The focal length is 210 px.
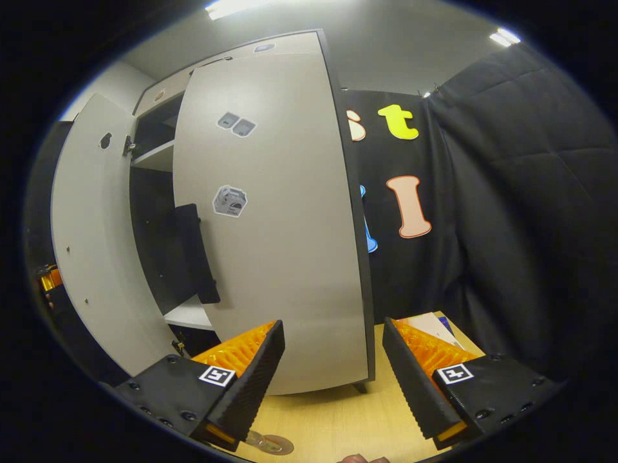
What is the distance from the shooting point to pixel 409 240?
0.933 meters

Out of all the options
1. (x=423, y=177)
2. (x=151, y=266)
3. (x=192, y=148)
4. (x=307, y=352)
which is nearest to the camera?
(x=192, y=148)

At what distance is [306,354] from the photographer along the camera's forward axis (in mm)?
337

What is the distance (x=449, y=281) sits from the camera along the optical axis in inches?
37.49

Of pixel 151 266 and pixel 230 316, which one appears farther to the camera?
pixel 151 266

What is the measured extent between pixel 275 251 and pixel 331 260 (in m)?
0.087

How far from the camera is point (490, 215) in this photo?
26.49 inches

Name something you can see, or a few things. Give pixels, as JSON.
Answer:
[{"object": "cabinet", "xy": [150, 154]}, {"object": "table", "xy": [344, 417]}]

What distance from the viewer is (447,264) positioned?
955 mm

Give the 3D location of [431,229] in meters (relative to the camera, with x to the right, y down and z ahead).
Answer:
(0.618, -0.027, 0.946)

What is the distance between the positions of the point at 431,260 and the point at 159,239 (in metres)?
1.165

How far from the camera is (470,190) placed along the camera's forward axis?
0.774 meters

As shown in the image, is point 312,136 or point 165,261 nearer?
point 312,136

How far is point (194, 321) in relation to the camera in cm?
42.9

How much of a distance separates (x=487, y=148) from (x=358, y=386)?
3.682ft

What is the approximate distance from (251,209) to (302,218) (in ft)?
0.251

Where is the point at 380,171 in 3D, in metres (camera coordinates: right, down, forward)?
(0.327, -0.325, 0.912)

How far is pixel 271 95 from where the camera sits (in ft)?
0.911
